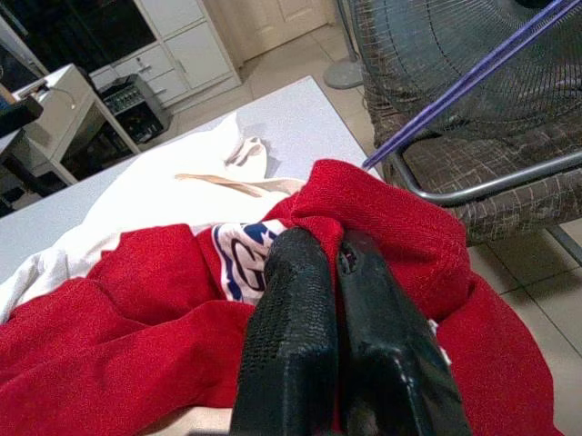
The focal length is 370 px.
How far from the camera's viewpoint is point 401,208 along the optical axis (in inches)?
4.00

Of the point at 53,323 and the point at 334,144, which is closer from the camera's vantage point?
the point at 53,323

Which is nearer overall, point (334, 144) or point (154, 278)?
point (154, 278)

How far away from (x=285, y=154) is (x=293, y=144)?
0.018m

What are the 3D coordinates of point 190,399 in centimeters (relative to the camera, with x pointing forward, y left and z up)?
(17.2, 4.8, -8.3)

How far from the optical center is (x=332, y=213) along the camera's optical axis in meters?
0.091

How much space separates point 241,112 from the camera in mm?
567

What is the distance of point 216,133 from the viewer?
447 mm

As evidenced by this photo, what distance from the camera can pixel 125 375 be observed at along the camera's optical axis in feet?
0.557

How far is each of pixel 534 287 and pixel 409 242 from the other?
1.061 metres

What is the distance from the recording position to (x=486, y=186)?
66.6cm

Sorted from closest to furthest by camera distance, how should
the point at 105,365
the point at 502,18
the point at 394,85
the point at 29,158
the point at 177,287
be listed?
the point at 105,365
the point at 177,287
the point at 502,18
the point at 394,85
the point at 29,158

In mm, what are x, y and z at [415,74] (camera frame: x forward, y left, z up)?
(606, -200, 240)

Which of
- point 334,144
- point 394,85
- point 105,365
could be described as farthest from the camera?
point 394,85

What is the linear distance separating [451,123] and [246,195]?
0.514 meters

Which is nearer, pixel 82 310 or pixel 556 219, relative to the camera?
pixel 82 310

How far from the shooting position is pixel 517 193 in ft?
2.190

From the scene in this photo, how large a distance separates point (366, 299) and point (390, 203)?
4.2 cm

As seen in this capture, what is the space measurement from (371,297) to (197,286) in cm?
18.1

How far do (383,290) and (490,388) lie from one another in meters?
0.056

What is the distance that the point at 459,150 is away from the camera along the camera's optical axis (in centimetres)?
78.3

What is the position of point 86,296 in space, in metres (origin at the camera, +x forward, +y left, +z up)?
(0.219, 0.122, -0.046)

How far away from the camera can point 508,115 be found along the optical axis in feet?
2.164
